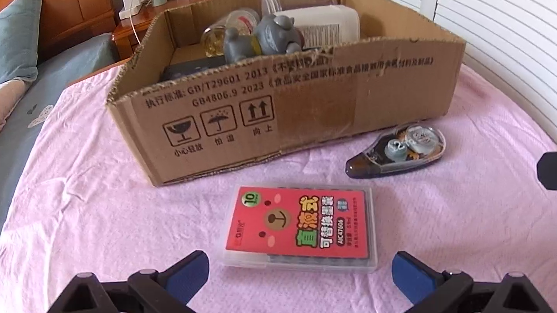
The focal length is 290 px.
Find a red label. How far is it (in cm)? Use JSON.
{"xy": [281, 221], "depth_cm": 16.3}
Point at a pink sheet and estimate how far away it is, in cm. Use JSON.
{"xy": [478, 212], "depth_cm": 17.2}
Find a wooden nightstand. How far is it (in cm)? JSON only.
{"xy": [123, 37], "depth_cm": 67.4}
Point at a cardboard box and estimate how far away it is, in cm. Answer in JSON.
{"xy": [259, 109], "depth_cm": 17.1}
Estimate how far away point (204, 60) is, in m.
0.23
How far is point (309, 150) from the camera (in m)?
0.21
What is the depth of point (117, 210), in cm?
18.2
